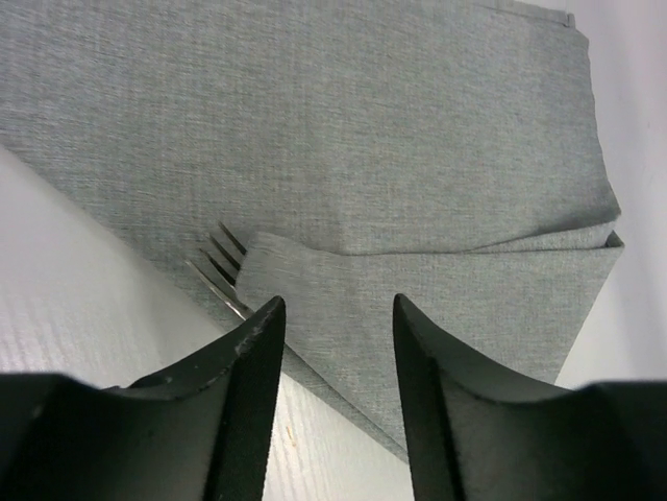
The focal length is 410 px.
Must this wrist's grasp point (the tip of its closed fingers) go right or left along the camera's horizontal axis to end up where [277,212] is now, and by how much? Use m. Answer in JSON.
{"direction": "left", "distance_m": 0.028}

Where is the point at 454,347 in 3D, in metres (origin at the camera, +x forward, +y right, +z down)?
(0.096, 0.027, 0.022)

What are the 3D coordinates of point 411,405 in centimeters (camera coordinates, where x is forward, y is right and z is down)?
(11.1, 2.0, 4.2)

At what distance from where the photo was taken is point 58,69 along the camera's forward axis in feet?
0.519

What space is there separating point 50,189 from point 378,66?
6.83 inches

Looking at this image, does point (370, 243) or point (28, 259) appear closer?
point (28, 259)

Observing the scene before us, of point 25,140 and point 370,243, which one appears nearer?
point 25,140

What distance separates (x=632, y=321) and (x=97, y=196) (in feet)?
1.303

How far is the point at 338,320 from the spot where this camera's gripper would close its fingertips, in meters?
0.054

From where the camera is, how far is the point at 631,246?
0.349 meters

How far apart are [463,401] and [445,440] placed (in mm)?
15

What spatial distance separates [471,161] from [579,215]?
0.117 meters

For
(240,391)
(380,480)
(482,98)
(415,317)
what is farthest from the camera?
(482,98)

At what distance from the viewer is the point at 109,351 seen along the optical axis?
0.161 metres

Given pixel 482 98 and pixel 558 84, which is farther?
pixel 558 84

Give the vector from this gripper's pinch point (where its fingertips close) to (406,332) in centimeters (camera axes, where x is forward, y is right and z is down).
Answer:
(-3.4, 2.1, 0.4)

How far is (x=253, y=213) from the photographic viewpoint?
190mm

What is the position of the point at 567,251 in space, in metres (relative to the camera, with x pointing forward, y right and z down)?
(0.279, 0.157, -0.001)

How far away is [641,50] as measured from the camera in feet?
1.248

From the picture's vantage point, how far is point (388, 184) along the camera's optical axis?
227 millimetres

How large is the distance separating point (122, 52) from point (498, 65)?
9.21 inches

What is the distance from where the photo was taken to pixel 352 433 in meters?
0.210

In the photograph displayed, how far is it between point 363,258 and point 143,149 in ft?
0.374

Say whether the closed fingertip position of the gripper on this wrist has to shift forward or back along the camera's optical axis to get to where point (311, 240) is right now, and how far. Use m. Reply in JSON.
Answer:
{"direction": "forward", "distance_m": 0.053}

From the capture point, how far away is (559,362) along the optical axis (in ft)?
0.906

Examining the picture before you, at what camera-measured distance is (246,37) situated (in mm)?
196

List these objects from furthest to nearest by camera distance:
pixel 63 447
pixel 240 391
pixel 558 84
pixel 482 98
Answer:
pixel 558 84, pixel 482 98, pixel 240 391, pixel 63 447
